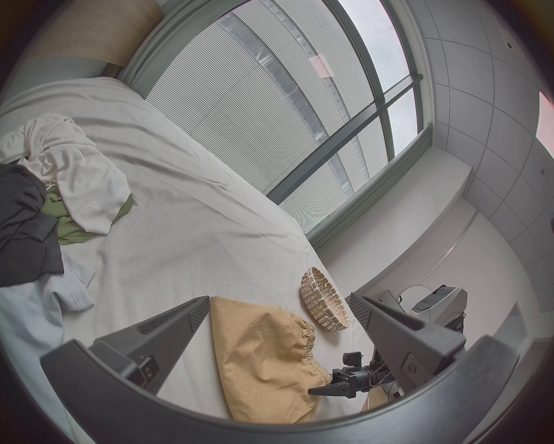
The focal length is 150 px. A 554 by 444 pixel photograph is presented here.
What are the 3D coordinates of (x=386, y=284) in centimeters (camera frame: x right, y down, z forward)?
(168.0, 94.9, 186.1)

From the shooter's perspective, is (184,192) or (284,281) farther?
(284,281)

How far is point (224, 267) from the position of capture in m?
0.34

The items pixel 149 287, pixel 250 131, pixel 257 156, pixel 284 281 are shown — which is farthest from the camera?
pixel 257 156

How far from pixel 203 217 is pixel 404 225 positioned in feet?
7.13

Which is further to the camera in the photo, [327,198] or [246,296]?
[327,198]

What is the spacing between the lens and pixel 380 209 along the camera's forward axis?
180.7 centimetres

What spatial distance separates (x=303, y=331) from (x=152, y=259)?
1.127 ft

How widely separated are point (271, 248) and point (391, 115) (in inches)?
80.31

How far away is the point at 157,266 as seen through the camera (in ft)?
0.68

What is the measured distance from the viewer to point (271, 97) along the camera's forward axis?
0.93 m

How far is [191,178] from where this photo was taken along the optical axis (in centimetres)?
47.2

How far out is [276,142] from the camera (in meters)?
1.19

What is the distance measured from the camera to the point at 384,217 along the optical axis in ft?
5.72

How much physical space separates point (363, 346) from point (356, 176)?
5.506 ft

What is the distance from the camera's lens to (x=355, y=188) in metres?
1.74

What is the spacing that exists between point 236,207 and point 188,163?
0.904ft

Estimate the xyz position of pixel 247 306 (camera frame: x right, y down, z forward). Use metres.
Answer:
(-0.056, 0.161, 0.261)

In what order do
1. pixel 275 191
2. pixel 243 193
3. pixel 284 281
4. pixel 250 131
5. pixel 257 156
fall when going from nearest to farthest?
pixel 284 281
pixel 243 193
pixel 250 131
pixel 257 156
pixel 275 191

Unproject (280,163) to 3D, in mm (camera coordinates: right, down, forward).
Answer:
(38, -543, 1339)

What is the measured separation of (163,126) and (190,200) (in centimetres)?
52.7

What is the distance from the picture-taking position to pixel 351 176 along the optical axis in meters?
1.60
